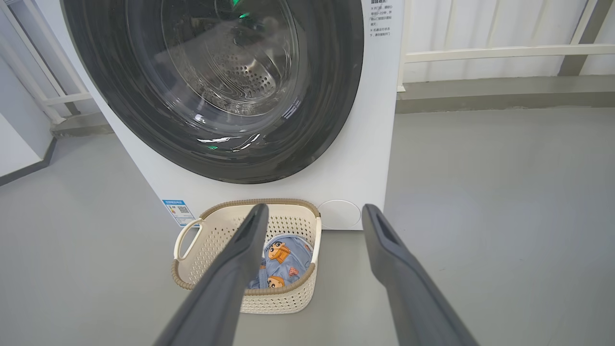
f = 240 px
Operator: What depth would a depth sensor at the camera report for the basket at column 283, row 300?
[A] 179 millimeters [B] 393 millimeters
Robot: [B] 393 millimeters
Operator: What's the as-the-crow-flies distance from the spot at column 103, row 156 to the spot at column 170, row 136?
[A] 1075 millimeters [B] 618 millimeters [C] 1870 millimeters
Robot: [A] 1075 millimeters
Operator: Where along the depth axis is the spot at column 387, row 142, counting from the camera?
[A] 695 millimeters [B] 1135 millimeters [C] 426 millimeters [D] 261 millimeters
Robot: [C] 426 millimeters
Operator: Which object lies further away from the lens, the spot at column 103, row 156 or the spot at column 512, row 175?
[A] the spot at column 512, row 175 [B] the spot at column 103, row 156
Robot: [B] the spot at column 103, row 156
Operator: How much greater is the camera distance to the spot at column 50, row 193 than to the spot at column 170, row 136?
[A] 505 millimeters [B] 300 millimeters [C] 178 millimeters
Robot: [A] 505 millimeters
